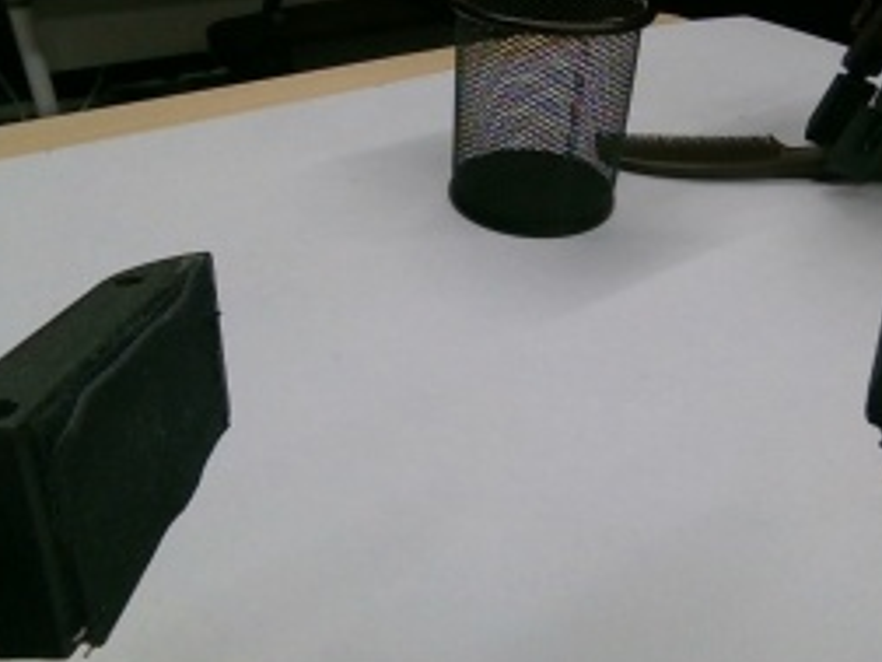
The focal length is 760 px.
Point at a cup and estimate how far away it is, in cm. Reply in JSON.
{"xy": [547, 26], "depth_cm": 29.7}
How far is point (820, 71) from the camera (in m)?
0.59
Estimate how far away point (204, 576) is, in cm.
20.3
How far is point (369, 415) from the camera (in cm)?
25.7
